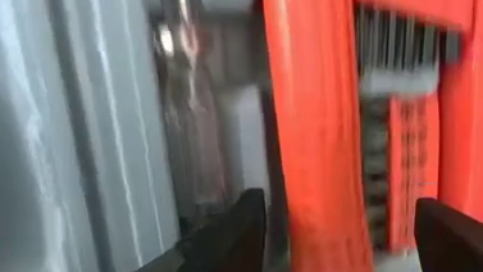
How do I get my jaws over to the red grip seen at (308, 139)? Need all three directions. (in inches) Left: 0.3 inches / up: 0.8 inches / back: 0.0 inches.
